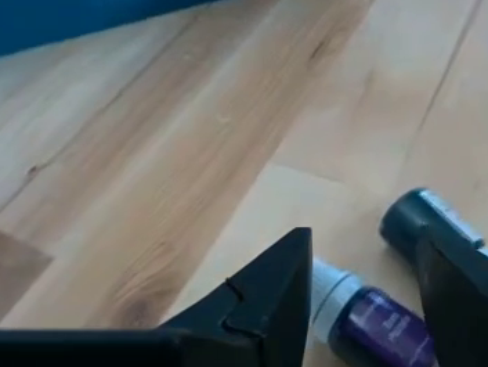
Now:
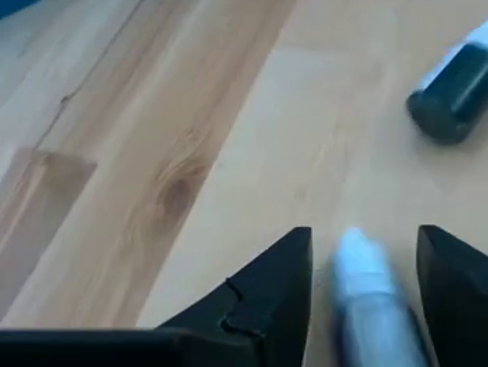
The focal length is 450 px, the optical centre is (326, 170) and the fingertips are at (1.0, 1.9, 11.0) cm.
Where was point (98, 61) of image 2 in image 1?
[80, 133]
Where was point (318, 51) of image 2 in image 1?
[317, 176]
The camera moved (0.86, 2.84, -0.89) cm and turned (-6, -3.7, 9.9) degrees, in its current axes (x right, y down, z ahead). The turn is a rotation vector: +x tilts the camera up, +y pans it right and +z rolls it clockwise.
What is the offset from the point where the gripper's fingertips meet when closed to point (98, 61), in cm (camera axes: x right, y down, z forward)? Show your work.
Match in image 1: (80, 133)
Lens distortion: small
Corrected for the turn = (80, 133) rotated by (6, 3.7, -9.9) degrees = (108, 127)
Shift in y = 127 − 61 = 66 px
Pixels from centre = 127 − 170 = -43 px
Depth = (focal length × move down − pixels from centre × move ahead) / shift = (450 × 2.84 − (-43) × (-0.89)) / 66 = (1278 − 38.27) / 66 = 1239.73 / 66 = 18.8 cm
Right of the camera = (x − centre x) × depth / focal length = (98 − 326) × 18.8 / 450 = -9.5 cm
Down from the camera = (y − centre y) × depth / focal length = (61 − 170) × 18.8 / 450 = -4.6 cm
Offset = (right, down, depth) − fingertips = (-9.5, -4.6, 18.8) − (1.0, 1.9, 11.0) = (-10.5, -6.5, 7.8) cm
Between the fingers? no
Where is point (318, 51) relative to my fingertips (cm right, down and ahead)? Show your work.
Match in image 1: (317, 176)
Lens distortion: small
Corrected for the turn = (317, 176) rotated by (6, 3.7, -9.9) degrees = (343, 128)
Shift in y = 128 − 51 = 77 px
Pixels from centre = 128 − 170 = -42 px
Depth = (focal length × move down − pixels from centre × move ahead) / shift = (450 × 2.84 − (-42) × (-0.89)) / 77 = (1278 − 37.38) / 77 = 1240.62 / 77 = 16.1 cm
Right of the camera = (x − centre x) × depth / focal length = (318 − 326) × 16.1 / 450 = -0.3 cm
Down from the camera = (y − centre y) × depth / focal length = (51 − 170) × 16.1 / 450 = -4.3 cm
Offset = (right, down, depth) − fingertips = (-0.3, -4.3, 16.1) − (1.0, 1.9, 11.0) = (-1.3, -6.2, 5.1) cm
Between the fingers? no
